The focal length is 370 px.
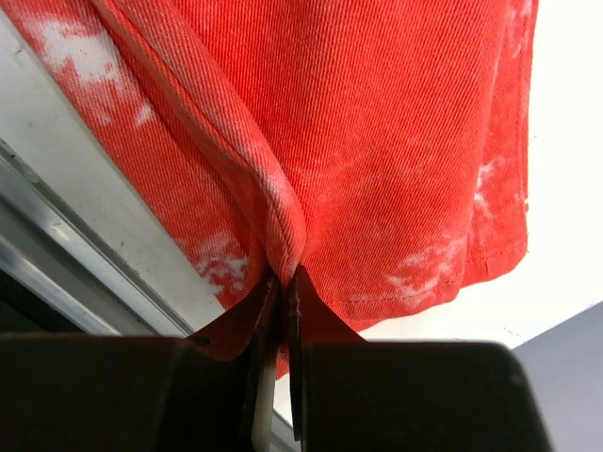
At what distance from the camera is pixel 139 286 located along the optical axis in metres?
0.14

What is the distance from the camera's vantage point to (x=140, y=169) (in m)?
0.12

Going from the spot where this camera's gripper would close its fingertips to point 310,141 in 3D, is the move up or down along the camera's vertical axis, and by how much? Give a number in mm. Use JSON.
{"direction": "up", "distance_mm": 45}

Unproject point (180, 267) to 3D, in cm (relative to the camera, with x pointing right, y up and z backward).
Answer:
(-4.6, -1.4, -14.1)

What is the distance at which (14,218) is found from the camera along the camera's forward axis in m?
0.12

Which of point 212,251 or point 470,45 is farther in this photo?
point 212,251

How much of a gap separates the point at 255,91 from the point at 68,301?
10.1 cm

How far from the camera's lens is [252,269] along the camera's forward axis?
0.14 metres

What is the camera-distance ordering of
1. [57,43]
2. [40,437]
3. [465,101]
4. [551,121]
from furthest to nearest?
1. [551,121]
2. [465,101]
3. [57,43]
4. [40,437]

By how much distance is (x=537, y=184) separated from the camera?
0.533 ft

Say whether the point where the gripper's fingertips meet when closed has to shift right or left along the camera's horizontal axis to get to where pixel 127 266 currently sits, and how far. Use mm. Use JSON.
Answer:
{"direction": "left", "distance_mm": 57}

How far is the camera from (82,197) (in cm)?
11.7

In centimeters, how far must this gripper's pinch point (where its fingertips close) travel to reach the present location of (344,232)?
2.9

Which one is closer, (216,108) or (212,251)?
(216,108)

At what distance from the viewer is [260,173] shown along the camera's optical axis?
0.11 m

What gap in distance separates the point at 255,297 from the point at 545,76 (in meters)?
0.13

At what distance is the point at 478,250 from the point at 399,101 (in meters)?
0.08

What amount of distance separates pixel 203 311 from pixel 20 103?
95mm

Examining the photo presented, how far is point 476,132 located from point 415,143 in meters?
0.02

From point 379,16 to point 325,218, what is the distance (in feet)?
0.22

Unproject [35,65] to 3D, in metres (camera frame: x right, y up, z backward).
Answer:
(-0.070, 0.044, -0.096)

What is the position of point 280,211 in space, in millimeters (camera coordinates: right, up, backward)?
(-7, 6, -117)

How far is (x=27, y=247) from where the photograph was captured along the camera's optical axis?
0.12 meters

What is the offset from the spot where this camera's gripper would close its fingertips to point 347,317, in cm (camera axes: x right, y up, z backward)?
(2.6, -2.1, -1.3)

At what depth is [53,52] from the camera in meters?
0.09

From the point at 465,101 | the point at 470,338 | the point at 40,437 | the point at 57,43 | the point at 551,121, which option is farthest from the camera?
the point at 470,338

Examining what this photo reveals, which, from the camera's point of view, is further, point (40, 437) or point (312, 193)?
point (312, 193)
